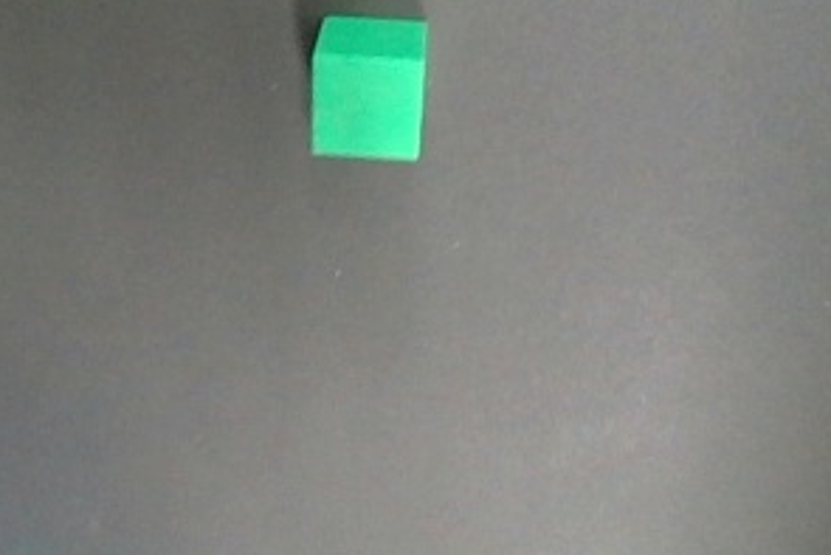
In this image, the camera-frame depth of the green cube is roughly 14 in.
